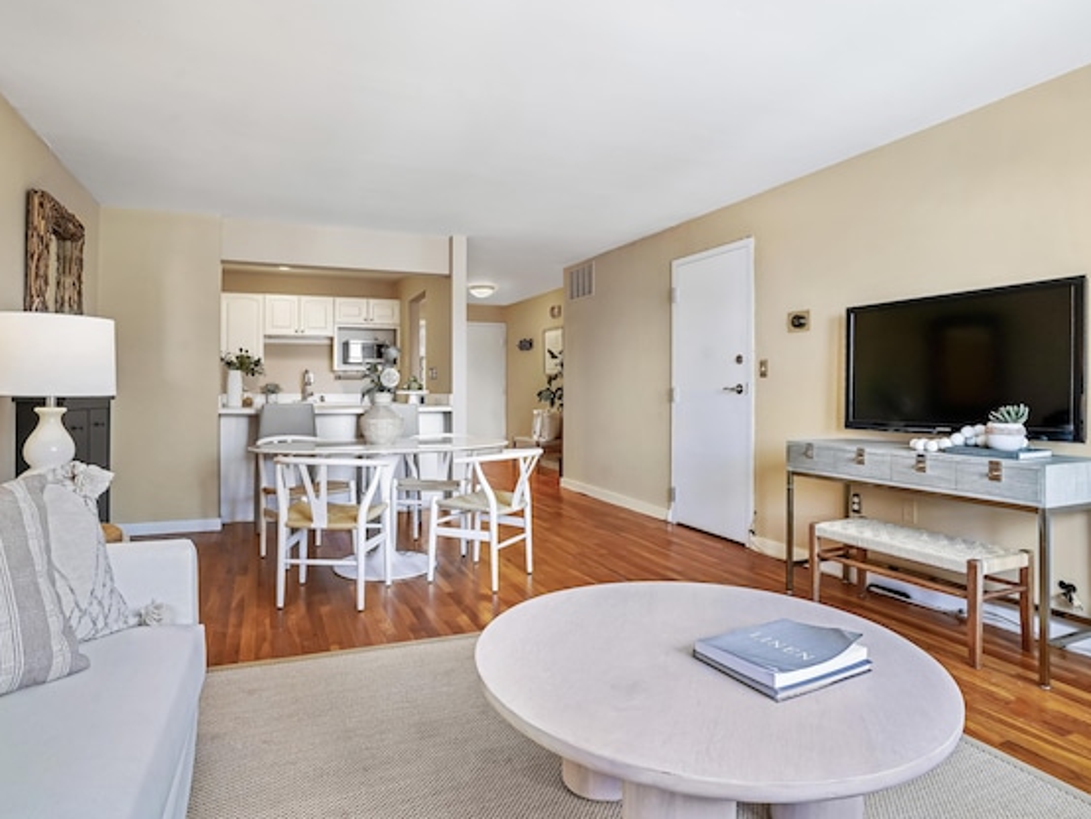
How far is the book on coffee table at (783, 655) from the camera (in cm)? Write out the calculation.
Endpoints: (713, 667), (862, 635)
Actual size ≈ 30.6 cm
Size in the image = √((862 - 713)² + (667 - 635)²) = 152 px
Focal length ≈ 650 px
Distance from the camera = focal length × actual size / size in the image = 650 × 30.6 / 152 = 130.9 cm
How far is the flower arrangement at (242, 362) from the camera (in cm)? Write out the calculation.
Endpoints: (220, 357), (263, 370)
Actual size ≈ 37.6 cm
Size in the image = √((263 - 220)² + (370 - 357)²) = 45 px
Distance from the camera = focal length × actual size / size in the image = 650 × 37.6 / 45 = 543.1 cm
